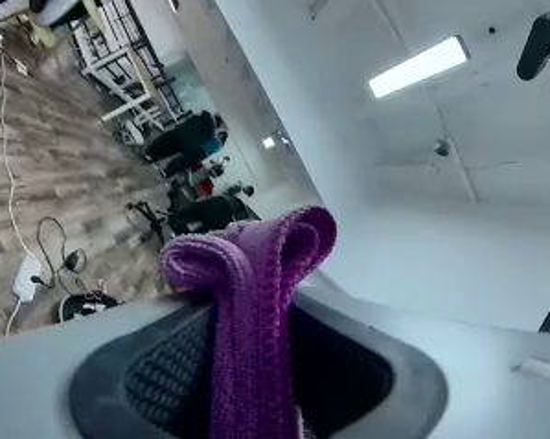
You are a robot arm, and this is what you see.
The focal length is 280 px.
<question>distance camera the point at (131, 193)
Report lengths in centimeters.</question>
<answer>I'd say 283.3 cm.</answer>
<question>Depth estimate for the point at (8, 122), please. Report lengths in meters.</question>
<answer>Maybe 1.093 m.</answer>
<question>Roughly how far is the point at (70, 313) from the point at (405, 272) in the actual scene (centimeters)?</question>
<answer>It's about 225.5 cm.</answer>
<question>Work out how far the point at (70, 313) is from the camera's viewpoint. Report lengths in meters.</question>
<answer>The depth is 1.075 m.</answer>
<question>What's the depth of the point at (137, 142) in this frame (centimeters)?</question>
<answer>It's 352.0 cm away.</answer>
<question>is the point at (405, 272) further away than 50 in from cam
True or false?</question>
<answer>True</answer>
